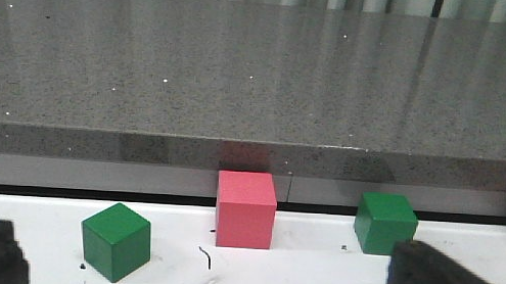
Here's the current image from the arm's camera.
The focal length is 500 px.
If you removed whichever of the green cube @ (116, 234) or the pink cube @ (247, 193) is further left in the image, which would remain?
A: the pink cube
B: the green cube
Answer:
A
Should I advise someone starting from the green cube @ (116, 234) to search to the right in the image for the pink cube @ (247, 193)?
A: yes
B: no
Answer:
A
